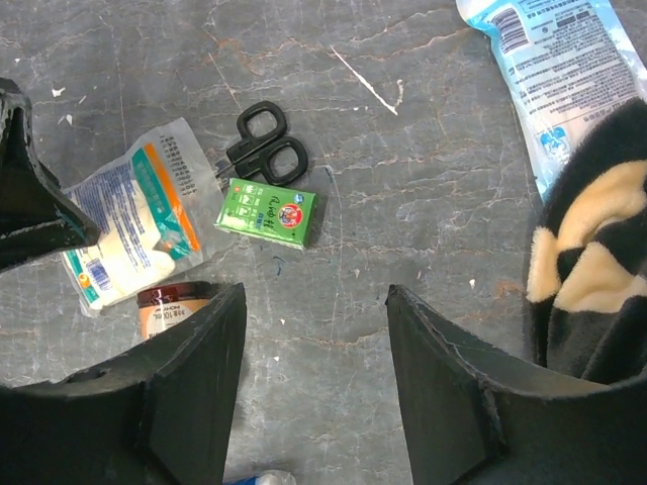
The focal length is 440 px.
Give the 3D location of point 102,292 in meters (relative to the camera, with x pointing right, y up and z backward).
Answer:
(-0.148, -0.034, -0.290)

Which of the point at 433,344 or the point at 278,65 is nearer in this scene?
the point at 433,344

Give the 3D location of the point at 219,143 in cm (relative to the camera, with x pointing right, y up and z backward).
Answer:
(-7.3, 6.9, -30.6)

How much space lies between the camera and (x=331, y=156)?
11.65 inches

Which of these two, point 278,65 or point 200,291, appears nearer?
point 200,291

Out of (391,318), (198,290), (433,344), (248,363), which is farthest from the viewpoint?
(248,363)

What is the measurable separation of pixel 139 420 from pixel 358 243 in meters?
0.23

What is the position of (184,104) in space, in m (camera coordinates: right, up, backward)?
(-0.100, 0.100, -0.314)

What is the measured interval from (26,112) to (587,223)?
299 mm

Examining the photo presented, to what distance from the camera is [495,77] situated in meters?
0.29

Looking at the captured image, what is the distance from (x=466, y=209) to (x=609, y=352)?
0.11m

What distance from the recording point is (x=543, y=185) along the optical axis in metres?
0.27

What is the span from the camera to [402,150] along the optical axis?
0.29 m

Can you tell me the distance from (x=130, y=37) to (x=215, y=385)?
1.030 feet

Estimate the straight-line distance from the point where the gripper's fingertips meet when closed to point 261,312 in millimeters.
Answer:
147

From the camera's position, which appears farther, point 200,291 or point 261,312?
point 261,312

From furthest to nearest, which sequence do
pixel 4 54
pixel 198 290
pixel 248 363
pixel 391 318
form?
1. pixel 4 54
2. pixel 248 363
3. pixel 198 290
4. pixel 391 318

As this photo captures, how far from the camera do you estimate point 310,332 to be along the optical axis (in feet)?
0.93

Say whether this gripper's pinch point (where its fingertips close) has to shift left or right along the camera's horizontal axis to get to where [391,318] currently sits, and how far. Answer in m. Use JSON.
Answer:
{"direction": "right", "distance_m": 0.025}

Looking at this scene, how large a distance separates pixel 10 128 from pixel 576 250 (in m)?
0.30

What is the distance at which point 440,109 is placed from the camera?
291mm

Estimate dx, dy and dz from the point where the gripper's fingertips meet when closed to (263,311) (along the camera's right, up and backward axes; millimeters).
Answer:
(-37, -28, -138)

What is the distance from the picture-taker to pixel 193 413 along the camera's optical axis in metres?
0.09

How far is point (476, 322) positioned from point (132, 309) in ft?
0.75

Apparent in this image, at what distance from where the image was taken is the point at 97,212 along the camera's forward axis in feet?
0.96

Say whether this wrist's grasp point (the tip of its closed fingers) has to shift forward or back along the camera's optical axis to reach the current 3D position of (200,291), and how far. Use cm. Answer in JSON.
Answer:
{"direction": "forward", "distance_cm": 11.7}

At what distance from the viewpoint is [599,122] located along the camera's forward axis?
260 mm
